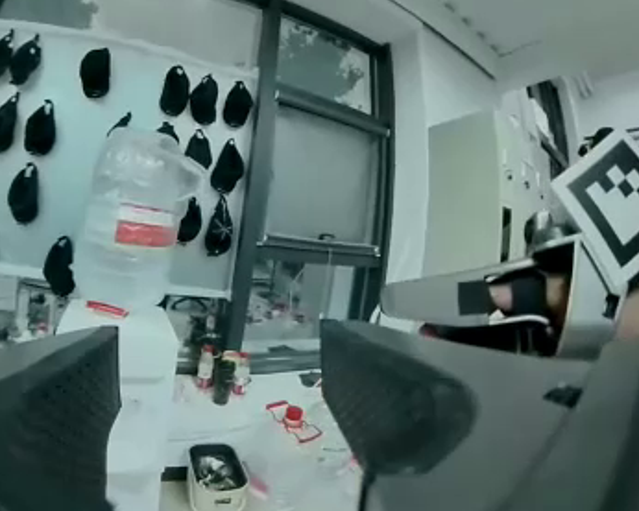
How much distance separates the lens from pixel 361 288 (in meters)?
1.962

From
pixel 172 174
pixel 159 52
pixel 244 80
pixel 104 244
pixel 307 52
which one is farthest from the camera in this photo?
pixel 307 52

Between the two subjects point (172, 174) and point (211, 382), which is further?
point (211, 382)

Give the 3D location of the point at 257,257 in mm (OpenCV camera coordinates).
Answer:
(-300, 14, 1382)

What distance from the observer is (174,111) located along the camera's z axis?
106.9 centimetres

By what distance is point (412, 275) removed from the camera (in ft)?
5.448

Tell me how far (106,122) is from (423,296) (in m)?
1.374

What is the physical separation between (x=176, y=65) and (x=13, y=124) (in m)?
0.852

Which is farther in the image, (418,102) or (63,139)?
(418,102)

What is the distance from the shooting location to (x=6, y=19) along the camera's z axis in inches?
18.30

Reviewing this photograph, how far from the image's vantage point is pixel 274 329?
163.7cm

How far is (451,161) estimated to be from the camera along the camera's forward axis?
4.973 feet

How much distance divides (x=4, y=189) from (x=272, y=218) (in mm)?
1323

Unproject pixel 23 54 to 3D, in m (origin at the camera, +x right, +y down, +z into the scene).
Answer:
(-1.268, -0.865, 0.555)

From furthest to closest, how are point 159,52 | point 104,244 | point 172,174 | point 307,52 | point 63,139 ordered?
point 307,52
point 159,52
point 63,139
point 172,174
point 104,244

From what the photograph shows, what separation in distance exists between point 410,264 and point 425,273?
101 millimetres

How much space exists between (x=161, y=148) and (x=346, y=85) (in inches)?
60.76

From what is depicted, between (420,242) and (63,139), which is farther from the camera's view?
(420,242)

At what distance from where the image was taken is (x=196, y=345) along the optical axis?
1385mm

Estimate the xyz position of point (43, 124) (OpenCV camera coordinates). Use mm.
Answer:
(-1150, -523, 709)

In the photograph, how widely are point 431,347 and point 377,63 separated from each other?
230.9cm

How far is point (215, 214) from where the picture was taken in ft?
4.138

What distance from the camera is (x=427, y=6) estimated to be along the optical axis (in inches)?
62.21
